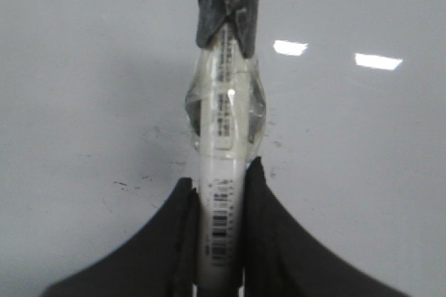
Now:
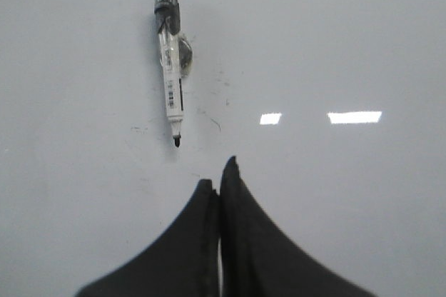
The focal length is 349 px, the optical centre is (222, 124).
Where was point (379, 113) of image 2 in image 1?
out of view
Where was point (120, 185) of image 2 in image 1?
hidden
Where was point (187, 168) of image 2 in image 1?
hidden
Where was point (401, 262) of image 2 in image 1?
out of view
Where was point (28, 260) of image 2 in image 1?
out of view
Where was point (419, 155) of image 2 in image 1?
out of view
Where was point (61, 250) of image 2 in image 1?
out of view
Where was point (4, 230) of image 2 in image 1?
out of view
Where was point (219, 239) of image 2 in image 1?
on the gripper
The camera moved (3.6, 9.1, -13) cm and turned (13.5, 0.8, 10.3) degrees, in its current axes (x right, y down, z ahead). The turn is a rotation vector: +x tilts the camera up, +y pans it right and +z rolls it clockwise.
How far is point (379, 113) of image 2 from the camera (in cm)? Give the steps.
Same point in image 1: out of view, so can't triangulate
Depth ≈ 31.2 cm
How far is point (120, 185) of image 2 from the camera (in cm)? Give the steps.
Same point in image 1: hidden, so can't triangulate
Depth ≈ 32.0 cm
